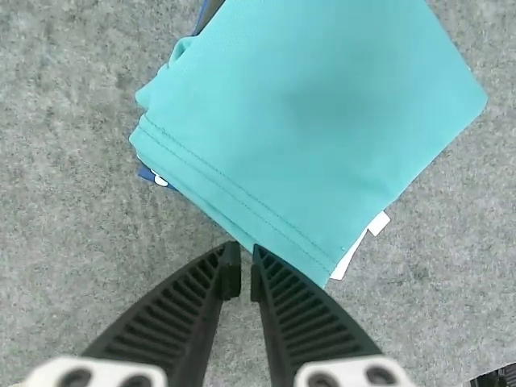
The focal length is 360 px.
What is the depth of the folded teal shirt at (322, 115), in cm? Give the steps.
Actual span ≈ 14.1 cm
Opposite edges: (210, 20), (407, 187)
Span in pixels = √((407 − 210)² + (187 − 20)²) = 258 px
Distance from the camera = focal length × actual span / span in pixels = 360 × 14.1 / 258 = 19.7 cm
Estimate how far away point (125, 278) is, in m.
0.268
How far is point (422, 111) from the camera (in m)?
0.205
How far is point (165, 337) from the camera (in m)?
0.087
